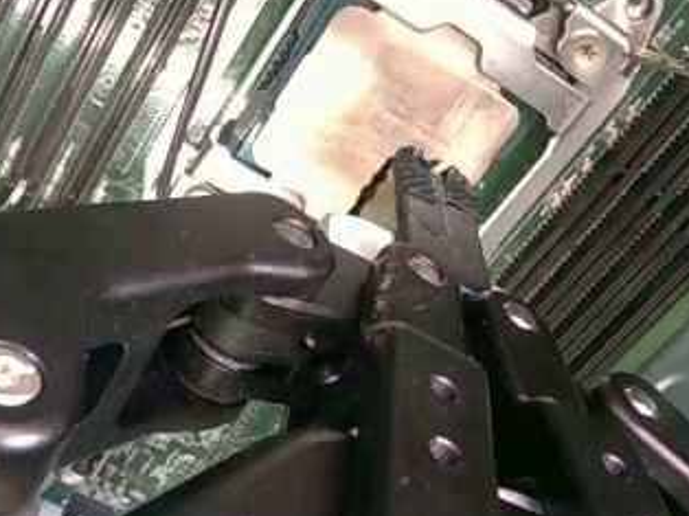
What's the spatial distance between pixel (102, 238) and pixel (1, 249) (meters)? Just the number.
0.012
Tell me the distance from the viewpoint to pixel (134, 380). Use meters. Just the number.
0.099
Length of the straight line joining pixel (624, 396) and pixel (525, 154) (meters)? Just the number.
0.074
closer to camera: pixel (424, 75) or pixel (102, 238)?
pixel (102, 238)
Estimate how far from the lens pixel (191, 203) is. Use meters. Just the number.
0.108
how much farther is pixel (624, 396) compared to pixel (1, 249)
Use meters. Just the number.
0.035
So how far away from us is pixel (525, 154) in this picture (meters)? Just the number.
0.181
